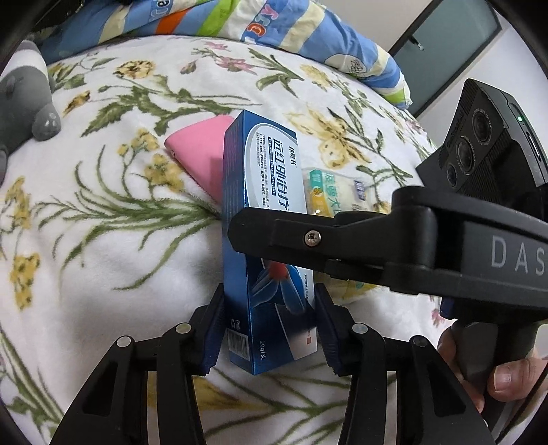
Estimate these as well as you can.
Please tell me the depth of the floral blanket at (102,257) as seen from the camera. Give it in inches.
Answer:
3.8 in
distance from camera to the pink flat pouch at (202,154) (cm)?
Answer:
14.4 cm
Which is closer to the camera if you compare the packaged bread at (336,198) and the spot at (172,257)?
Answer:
the spot at (172,257)
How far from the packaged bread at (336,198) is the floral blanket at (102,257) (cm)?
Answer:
16.7 cm
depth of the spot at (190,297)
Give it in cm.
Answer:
11.2 cm
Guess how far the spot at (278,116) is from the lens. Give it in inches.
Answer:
8.7 in
